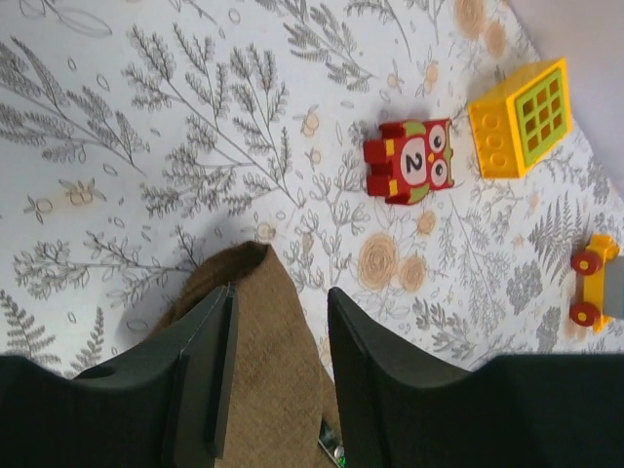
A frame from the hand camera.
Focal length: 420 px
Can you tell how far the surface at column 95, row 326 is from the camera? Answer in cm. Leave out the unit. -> 18.3
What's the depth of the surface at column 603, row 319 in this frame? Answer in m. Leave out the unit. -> 0.500
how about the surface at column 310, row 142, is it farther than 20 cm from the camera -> Yes.
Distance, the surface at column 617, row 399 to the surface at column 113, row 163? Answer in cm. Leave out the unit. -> 18.9
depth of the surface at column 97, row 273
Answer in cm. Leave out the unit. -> 18.1
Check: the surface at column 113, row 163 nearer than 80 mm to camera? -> No.
